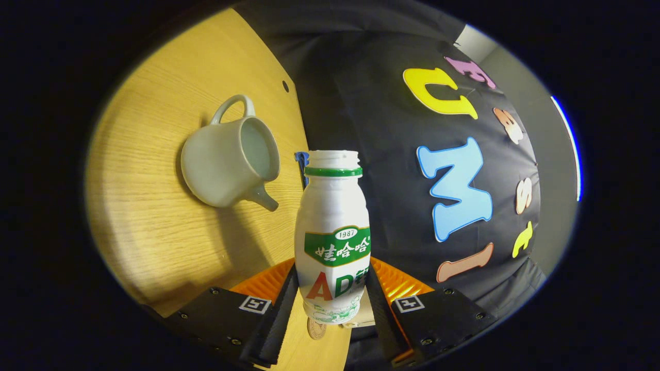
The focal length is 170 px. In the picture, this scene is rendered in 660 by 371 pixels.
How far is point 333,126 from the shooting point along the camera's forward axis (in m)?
0.451

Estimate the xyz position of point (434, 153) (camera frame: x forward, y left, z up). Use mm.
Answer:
(382, -289, 114)

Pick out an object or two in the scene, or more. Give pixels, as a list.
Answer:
- white teapot [232,159]
- white water bottle [332,216]
- small round brown disc [317,329]

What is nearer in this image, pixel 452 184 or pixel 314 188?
pixel 314 188

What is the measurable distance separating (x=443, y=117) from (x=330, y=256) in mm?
539

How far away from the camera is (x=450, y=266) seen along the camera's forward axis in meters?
0.396

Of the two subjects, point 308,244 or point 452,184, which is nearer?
point 308,244

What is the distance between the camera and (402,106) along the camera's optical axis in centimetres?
39.5

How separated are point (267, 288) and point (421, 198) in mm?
427

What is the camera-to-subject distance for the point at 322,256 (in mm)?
81

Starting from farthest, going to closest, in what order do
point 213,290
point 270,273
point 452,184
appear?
point 452,184
point 270,273
point 213,290

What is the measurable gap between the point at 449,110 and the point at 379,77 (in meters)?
0.259

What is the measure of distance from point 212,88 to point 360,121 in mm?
386

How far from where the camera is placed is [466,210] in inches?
14.45

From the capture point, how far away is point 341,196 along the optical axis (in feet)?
0.284

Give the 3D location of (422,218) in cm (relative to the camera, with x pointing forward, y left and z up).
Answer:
(39.8, -25.3, -9.0)

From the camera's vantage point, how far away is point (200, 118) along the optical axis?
0.434 feet

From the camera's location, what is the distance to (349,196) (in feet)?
0.290
